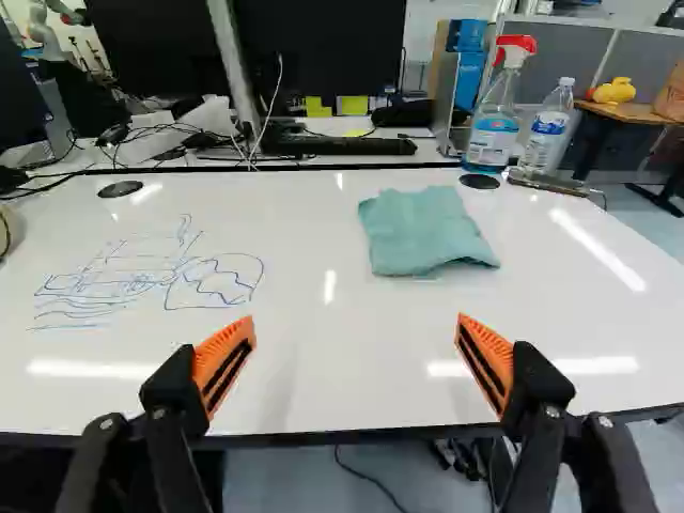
[request] What's the distance from my viewpoint to the green towel at pixel (424, 230)? (Unit: centimeters)
[reply] 40.3
[request] Determine whether the point at (107, 291) is positioned at a distance of less than 16 cm from the camera. Yes or no?
[reply] no
[request] please estimate depth for the blue drawing at pixel (139, 279)
(Unit: centimeters)
[reply] 34.9
